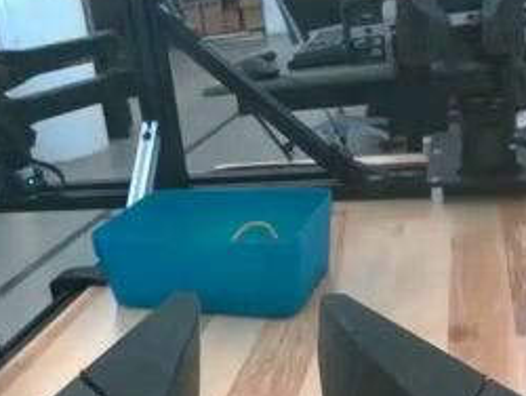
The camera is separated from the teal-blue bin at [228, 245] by 51.8 centimeters.
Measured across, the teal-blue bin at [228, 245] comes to 19.1 centimeters.
